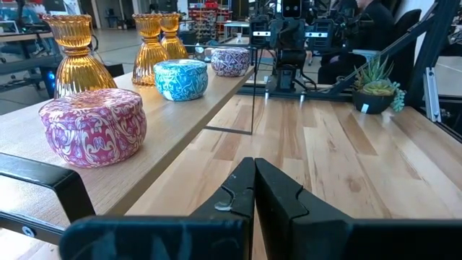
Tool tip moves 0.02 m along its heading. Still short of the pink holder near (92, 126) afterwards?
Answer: Yes
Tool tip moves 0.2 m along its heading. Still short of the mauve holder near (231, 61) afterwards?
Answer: Yes
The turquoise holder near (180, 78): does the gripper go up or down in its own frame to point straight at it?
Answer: Move up.
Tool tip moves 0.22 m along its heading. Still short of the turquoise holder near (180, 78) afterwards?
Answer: No
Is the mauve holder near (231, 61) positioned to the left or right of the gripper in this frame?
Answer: That's left.
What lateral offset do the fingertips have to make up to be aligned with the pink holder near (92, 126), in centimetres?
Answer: I'd say 9.5 cm to the left.
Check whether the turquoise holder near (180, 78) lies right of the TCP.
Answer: No
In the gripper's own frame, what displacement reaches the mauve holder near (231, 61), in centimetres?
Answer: It's 1.3 cm to the left, 3.4 cm up and 27.9 cm forward.
